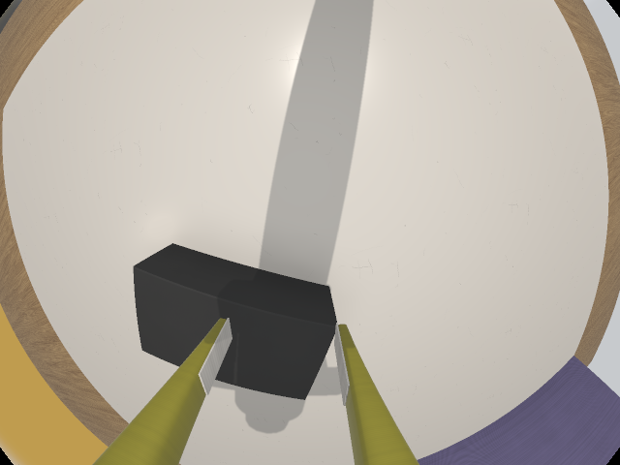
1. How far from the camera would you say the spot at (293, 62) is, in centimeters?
13.8 centimeters.
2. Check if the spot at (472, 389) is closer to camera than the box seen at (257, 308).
Nope.
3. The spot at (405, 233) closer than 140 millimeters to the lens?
Nope.
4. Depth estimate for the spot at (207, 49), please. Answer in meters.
0.132 meters.
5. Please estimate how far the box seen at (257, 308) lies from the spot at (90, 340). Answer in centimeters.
30.3 centimeters.
